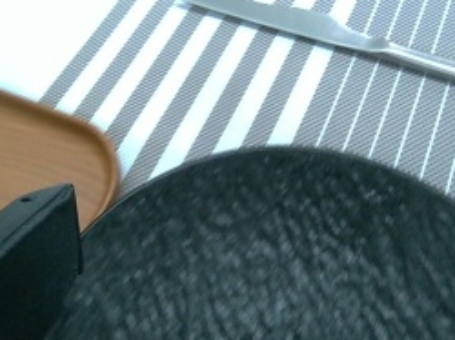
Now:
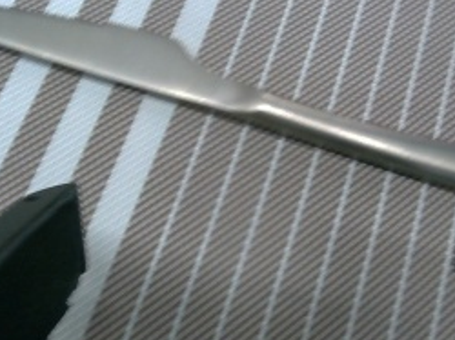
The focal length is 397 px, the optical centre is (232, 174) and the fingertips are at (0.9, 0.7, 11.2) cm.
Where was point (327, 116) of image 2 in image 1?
[431, 56]
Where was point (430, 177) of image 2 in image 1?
out of view
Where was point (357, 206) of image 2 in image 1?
[452, 109]
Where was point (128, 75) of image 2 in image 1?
[305, 32]
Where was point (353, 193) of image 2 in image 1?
[449, 102]
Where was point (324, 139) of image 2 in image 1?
[429, 70]
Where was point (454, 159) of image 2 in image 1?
out of view
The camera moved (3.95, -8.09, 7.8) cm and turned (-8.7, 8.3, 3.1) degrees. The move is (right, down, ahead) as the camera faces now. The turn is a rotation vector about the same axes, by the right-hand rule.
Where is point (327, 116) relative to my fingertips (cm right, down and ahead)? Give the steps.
Match in image 1: (431, 56)
Lens distortion: small
Corrected for the turn = (431, 56) rotated by (8.7, -8.3, -3.1) degrees = (365, -13)
Shift in y = -13 − 116 = -129 px
Pixels from centre = -13 − 174 = -187 px
Depth = (focal length × move down − pixels from centre × move ahead) ÷ shift = (397 × (-8.09) − (-187) × 7.8) ÷ (-129) = (-3211.73 − (-1458.6)) ÷ (-129) = -1753.13 ÷ (-129) = 13.6 cm
Right of the camera = (x − centre x) × depth ÷ focal length = (327 − 232) × 13.6 ÷ 397 = 3.3 cm
Down from the camera = (y − centre y) × depth ÷ focal length = (116 − 174) × 13.6 ÷ 397 = -2.0 cm
From the fingertips = (right, down, depth) − fingertips = (3.3, -2.0, 13.6) − (0.9, 0.7, 11.2) = (2.4, -2.7, 2.4) cm
Between the fingers? no
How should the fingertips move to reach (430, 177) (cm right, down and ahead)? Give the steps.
Match in image 1: out of view, so can't triangulate
Depth by eye ≈ 13.3 cm
Right of the camera = (x − centre x) × depth ÷ focal length = (430 − 232) × 13.3 ÷ 397 = 6.6 cm
Down from the camera = (y − centre y) × depth ÷ focal length = (177 − 174) × 13.3 ÷ 397 = 0.1 cm
From the fingertips = (right, down, depth) − fingertips = (6.6, 0.1, 13.3) − (0.9, 0.7, 11.2) = (5.7, -0.6, 2.1) cm
Between the fingers? no
